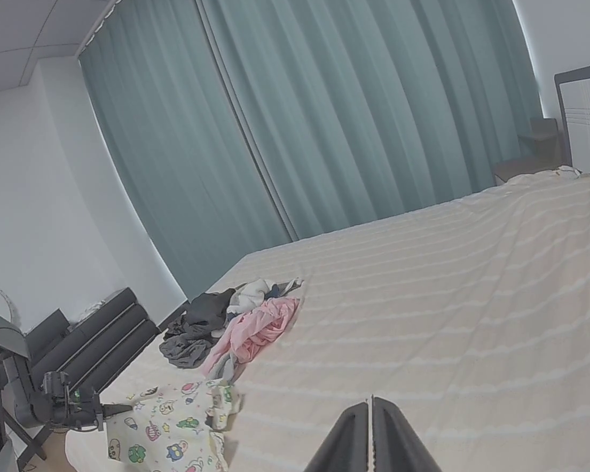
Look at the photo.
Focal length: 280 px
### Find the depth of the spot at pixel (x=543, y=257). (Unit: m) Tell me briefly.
It's 0.44 metres away.

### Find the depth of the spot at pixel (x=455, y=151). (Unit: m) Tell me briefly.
It's 1.36 metres away.

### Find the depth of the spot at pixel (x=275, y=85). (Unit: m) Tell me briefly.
It's 1.64 metres away.

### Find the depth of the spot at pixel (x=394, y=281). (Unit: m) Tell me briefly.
It's 0.78 metres away.

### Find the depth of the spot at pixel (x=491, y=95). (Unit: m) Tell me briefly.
It's 1.19 metres away.

